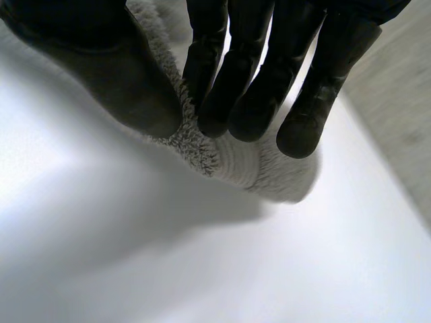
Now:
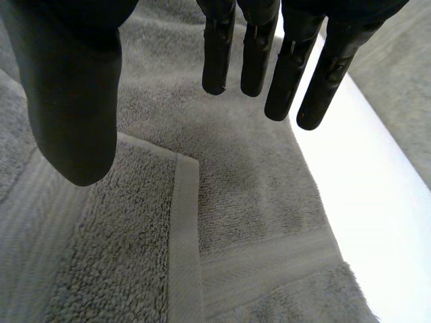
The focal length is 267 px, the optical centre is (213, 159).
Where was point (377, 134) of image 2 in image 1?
[357, 139]
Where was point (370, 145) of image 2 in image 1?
[350, 150]
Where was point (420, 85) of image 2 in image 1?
[394, 96]
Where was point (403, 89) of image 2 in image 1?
[380, 100]
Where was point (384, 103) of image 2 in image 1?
[364, 111]
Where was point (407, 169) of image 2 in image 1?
[383, 171]
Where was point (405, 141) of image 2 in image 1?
[382, 146]
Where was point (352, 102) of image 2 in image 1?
[335, 111]
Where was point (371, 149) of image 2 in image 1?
[351, 153]
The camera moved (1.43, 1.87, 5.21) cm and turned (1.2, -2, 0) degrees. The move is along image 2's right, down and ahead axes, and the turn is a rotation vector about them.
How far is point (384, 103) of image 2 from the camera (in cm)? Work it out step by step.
In image 1: (364, 111)
Lens distortion: small
Corrected for the turn = (364, 111) rotated by (-1.2, 2, 0) degrees = (376, 116)
Disparity in y = 116 - 103 = 13 px
Pixels from centre = 116 - 159 = -43 px
Depth = (focal length * move down - pixels from centre * move ahead) / disparity = (267 * 1.87 - (-43) * 5.21) / 13 = (499.29 - (-224.03)) / 13 = 723.32 / 13 = 55.6 cm
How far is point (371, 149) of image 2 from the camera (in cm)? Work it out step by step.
In image 1: (351, 153)
Lens distortion: small
Corrected for the turn = (351, 153) rotated by (-1.2, 2, 0) degrees = (363, 159)
Disparity in y = 159 - 149 = 10 px
Pixels from centre = 159 - 159 = 0 px
Depth = (focal length * move down - pixels from centre * move ahead) / disparity = (267 * 1.87 - 0 * 5.21) / 10 = (499.29 - 0) / 10 = 499.29 / 10 = 49.9 cm
